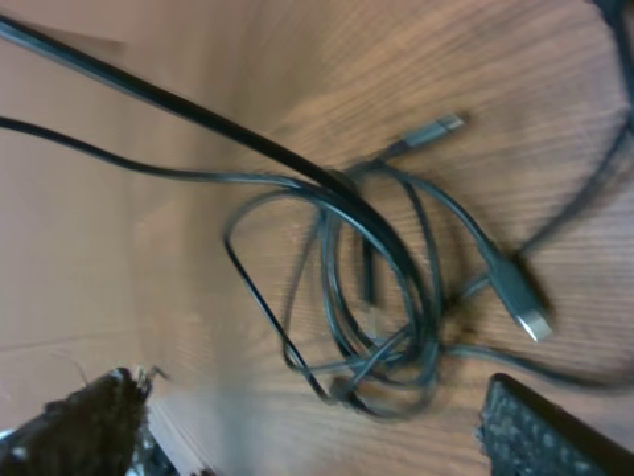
Point column 344, row 298 to point column 241, row 21, how far (mm)?
261 mm

How far from point column 436, row 236 is point column 480, row 208 (mm)?
27 mm

Point column 334, row 382 is it farther from camera than point column 241, row 21? (yes/no)
no

